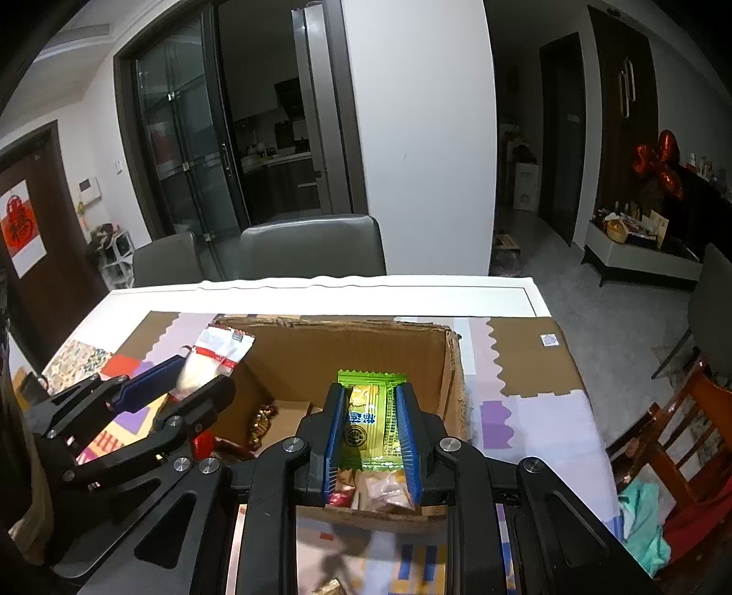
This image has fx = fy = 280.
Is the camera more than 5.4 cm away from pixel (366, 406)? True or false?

True.

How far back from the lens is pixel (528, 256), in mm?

Approx. 2033 mm.

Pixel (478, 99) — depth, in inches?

Approx. 33.2 in.

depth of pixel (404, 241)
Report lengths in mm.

Approx. 1328 mm.

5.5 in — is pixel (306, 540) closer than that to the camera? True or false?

False.

